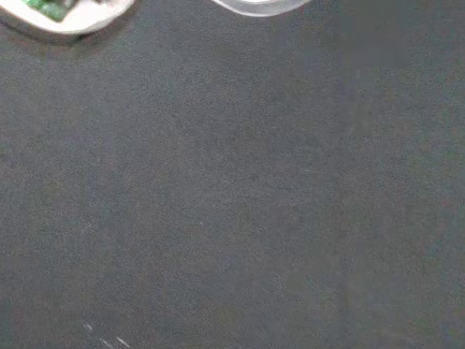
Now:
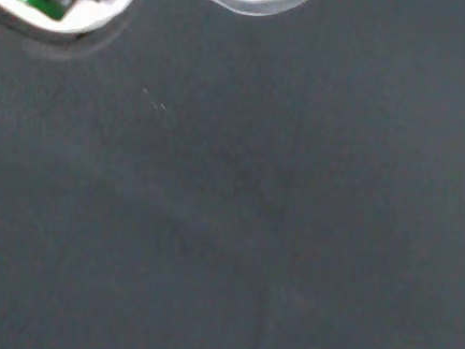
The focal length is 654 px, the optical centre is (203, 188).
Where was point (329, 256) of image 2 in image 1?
out of view
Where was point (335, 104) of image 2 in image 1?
[389, 231]
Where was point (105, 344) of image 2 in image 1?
out of view
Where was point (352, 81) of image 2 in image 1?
[406, 185]
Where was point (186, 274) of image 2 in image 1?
out of view
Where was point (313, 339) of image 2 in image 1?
out of view
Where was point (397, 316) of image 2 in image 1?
out of view
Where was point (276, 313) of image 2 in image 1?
out of view
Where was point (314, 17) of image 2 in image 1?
[325, 119]
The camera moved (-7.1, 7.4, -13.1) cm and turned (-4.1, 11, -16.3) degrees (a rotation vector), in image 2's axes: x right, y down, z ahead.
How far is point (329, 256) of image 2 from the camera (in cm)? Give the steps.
Same point in image 1: out of view, so can't triangulate
Depth by eye ≈ 42.2 cm
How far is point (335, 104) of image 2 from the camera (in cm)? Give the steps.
Same point in image 1: (389, 231)
Lens distortion: small
Without the rotation = (389, 231) rotated by (4.1, -11, 16.3) degrees = (248, 215)
Disparity in y = 215 − 104 = 111 px
Pixels from centre = 215 − 188 = 27 px
Depth = (focal length × move down − pixels from centre × move ahead) ÷ disparity = (654 × 7.4 − 27 × (-13.1)) ÷ 111 = (4839.6 − (-353.7)) ÷ 111 = 5193.3 ÷ 111 = 46.8 cm
